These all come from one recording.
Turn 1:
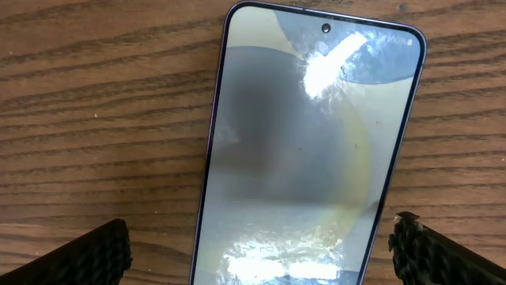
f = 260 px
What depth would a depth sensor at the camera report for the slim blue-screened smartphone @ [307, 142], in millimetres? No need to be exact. 103
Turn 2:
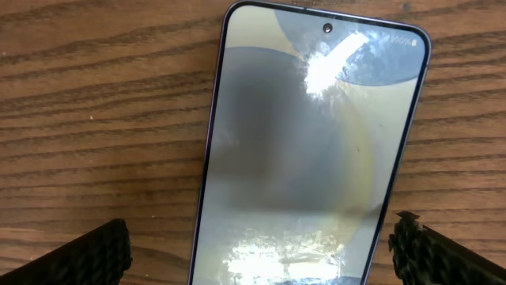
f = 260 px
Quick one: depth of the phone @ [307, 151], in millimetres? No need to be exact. 101
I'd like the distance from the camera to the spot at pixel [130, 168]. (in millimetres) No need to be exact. 114
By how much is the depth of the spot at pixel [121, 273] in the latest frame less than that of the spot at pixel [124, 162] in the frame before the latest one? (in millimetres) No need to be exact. 30
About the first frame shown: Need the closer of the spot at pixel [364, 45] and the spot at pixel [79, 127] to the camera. spot at pixel [364, 45]
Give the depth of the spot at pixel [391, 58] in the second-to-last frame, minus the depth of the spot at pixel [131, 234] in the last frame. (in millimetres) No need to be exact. -26
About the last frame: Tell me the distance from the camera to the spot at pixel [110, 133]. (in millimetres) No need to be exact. 111
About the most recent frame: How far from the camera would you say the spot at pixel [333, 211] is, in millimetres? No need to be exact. 105
